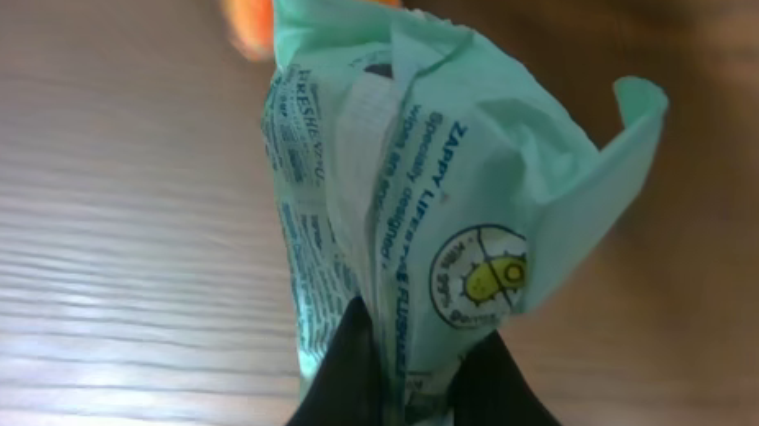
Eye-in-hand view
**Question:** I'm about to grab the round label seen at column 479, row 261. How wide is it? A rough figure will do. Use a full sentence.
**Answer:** From the image, the width of the round label seen at column 479, row 261 is estimated at 1 centimeter.

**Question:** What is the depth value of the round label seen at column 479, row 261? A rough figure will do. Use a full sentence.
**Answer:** The round label seen at column 479, row 261 is at a depth of 7 centimeters.

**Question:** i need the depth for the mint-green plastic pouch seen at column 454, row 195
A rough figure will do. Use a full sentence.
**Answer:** The camera sees the mint-green plastic pouch seen at column 454, row 195 at a depth of 7 centimeters.

